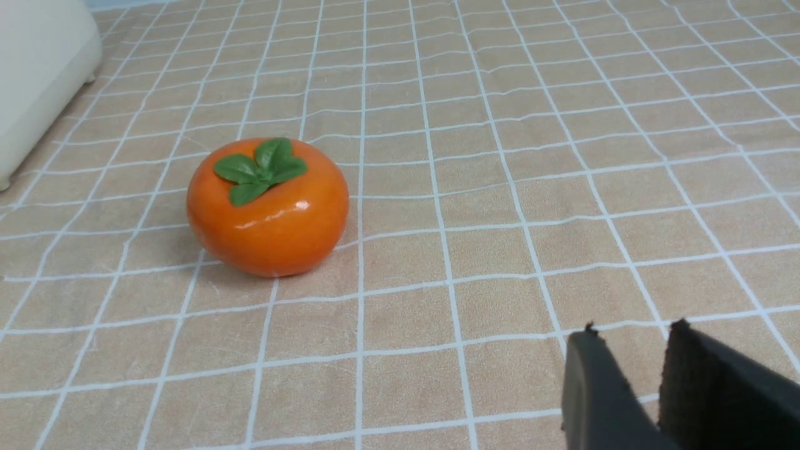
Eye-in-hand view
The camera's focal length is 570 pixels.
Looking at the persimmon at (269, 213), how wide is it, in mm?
83 millimeters
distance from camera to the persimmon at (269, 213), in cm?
28.1 centimeters
